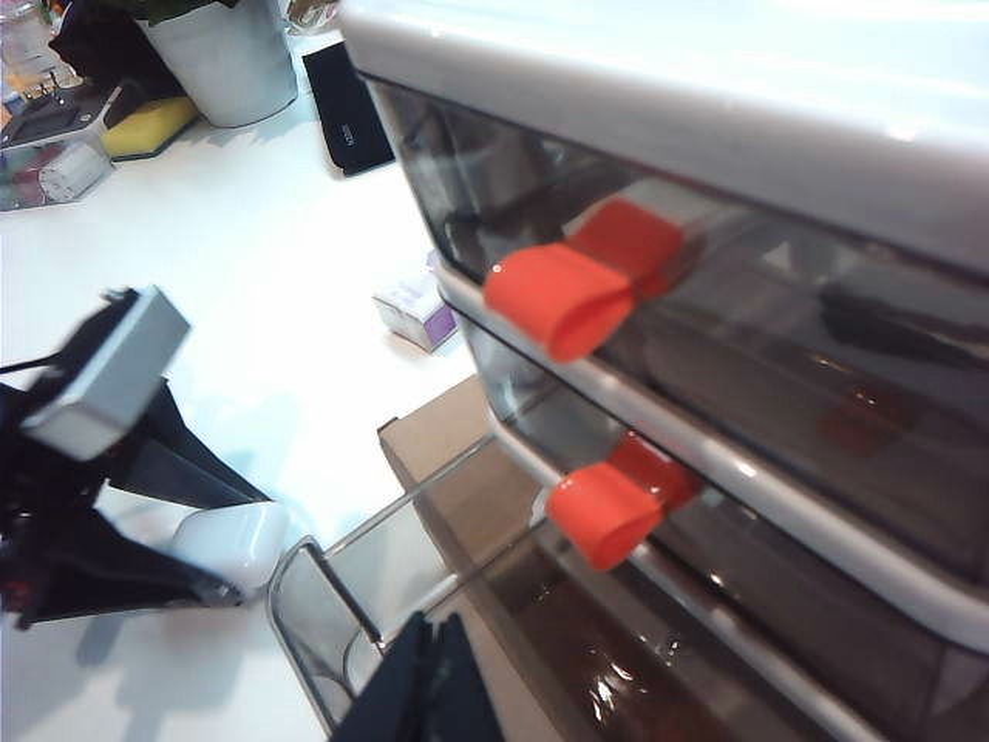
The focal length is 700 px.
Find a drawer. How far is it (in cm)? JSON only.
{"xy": [893, 671], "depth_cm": 10.3}
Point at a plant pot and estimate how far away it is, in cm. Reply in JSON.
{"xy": [224, 53], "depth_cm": 79.0}
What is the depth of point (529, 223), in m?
0.108
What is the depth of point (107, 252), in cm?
67.6
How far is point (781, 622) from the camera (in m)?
0.122
